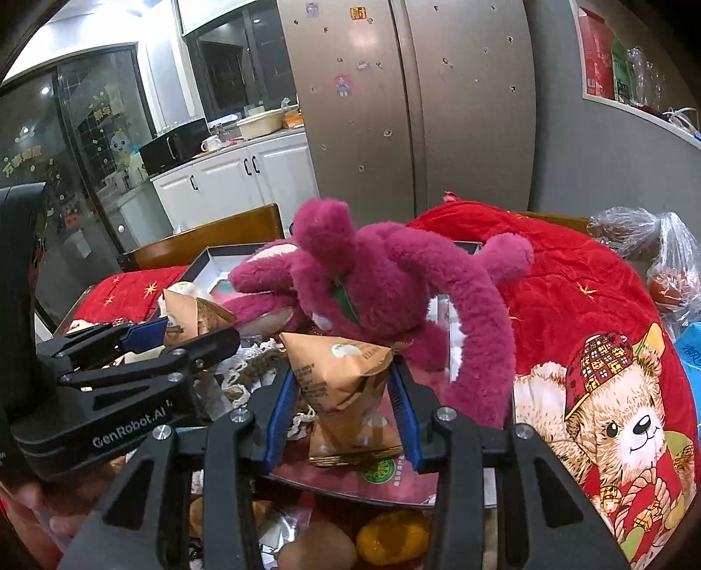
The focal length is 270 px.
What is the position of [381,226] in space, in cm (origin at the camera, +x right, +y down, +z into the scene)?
(2.3, -4.0, 15.7)

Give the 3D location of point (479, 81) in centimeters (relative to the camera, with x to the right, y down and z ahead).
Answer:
(47.0, -73.5, 62.8)

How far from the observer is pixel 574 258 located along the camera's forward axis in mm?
226

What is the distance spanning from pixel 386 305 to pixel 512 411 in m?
0.096

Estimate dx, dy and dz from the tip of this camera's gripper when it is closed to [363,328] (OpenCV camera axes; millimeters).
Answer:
(11, -15, 38)

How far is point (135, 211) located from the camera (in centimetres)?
154.8

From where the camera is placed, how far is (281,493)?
0.130m

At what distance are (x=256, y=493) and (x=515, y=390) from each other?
0.187 meters

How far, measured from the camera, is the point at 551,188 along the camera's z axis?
0.757 metres

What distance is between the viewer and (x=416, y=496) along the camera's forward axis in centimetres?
11.6

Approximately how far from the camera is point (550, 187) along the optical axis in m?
0.767

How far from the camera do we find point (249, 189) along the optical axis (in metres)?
1.508

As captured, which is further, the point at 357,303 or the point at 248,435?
the point at 357,303

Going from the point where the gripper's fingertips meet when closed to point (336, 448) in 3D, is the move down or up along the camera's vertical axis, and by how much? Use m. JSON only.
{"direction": "down", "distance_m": 0.049}

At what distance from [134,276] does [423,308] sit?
0.496m

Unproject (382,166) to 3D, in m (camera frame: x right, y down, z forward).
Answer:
(0.149, -0.483, 0.946)

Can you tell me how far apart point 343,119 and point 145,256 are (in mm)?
789

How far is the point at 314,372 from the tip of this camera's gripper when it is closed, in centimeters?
3.8

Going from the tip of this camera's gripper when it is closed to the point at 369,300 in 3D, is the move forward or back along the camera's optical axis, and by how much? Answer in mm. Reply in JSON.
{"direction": "forward", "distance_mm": 23}

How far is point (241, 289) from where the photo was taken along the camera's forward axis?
0.690ft

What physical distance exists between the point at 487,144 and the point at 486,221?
31.31 inches

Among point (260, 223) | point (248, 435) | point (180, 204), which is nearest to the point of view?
point (248, 435)

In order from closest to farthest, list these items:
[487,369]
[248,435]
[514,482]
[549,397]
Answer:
[514,482], [248,435], [487,369], [549,397]

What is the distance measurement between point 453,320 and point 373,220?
3.184 ft

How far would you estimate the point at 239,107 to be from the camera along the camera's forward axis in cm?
154.9

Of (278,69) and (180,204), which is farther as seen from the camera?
(180,204)

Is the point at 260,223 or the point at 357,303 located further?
the point at 260,223
